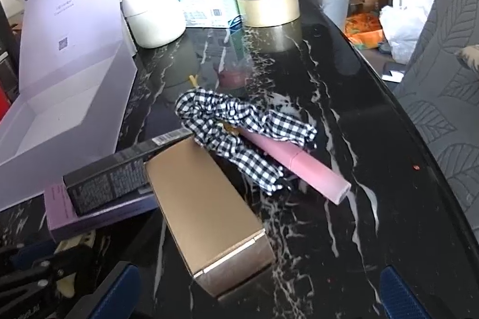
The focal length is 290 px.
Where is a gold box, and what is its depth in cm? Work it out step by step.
Position in the image: (210, 211)
Edges: (172, 234), (240, 195)
Apparent size = √((240 − 172)² + (234 − 195)²) = 78 px
True size ≈ 4.4 cm
Distance from the camera = focal length × true size ÷ apparent size = 290 × 4.4 ÷ 78 = 16.4 cm
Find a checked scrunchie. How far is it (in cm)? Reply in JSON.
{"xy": [239, 121], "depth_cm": 19.0}
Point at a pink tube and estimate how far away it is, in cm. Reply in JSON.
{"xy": [304, 173], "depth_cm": 18.4}
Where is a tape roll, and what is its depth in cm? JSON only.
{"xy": [269, 6], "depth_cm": 39.7}
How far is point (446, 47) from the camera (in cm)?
33.1
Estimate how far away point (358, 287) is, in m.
0.152
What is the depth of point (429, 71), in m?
0.373
